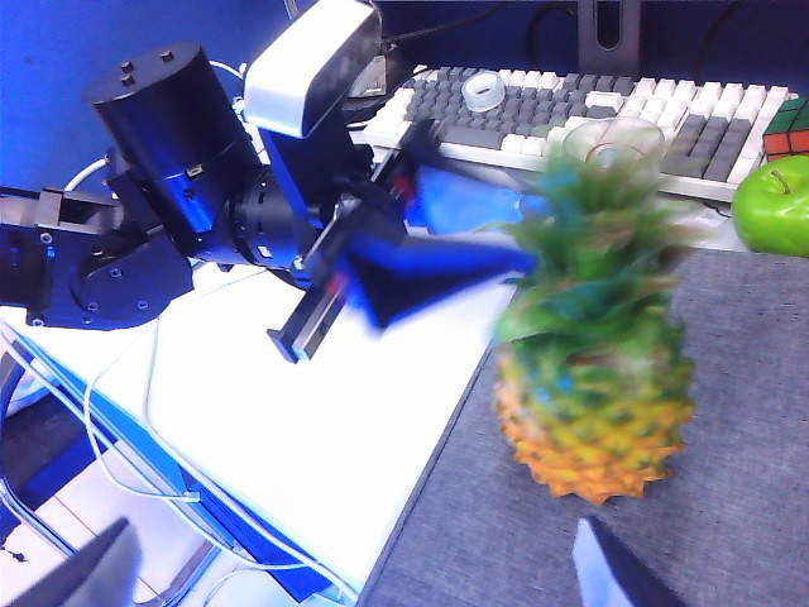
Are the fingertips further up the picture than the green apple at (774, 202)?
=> no
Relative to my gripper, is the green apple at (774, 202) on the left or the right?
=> right
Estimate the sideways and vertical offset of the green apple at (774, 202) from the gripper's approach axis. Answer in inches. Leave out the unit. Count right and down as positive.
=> 10.6, 3.1
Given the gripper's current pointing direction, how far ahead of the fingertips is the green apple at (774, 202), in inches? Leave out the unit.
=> 13.6
